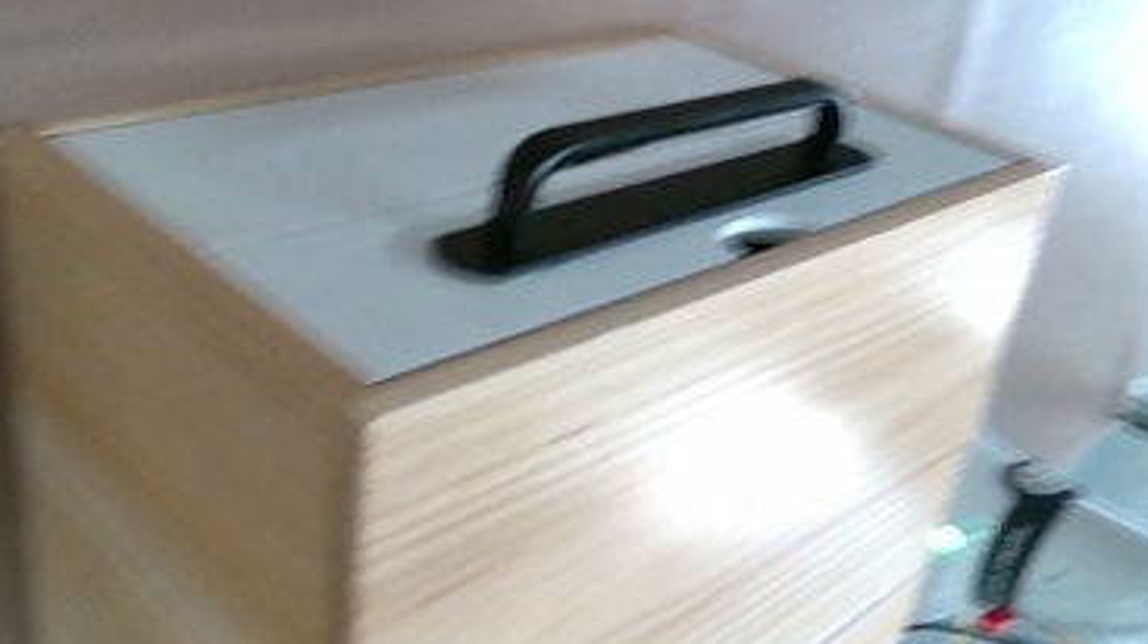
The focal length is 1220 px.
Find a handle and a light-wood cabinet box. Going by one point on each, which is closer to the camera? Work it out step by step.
Handle: pixel (527, 236), depth ≈ 35.1 cm
Light-wood cabinet box: pixel (436, 576), depth ≈ 31.0 cm
Compare the depths: 31.0 < 35.1
Answer: light-wood cabinet box
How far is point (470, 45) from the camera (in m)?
0.523
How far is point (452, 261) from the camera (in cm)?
34.6
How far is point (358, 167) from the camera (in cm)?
40.6
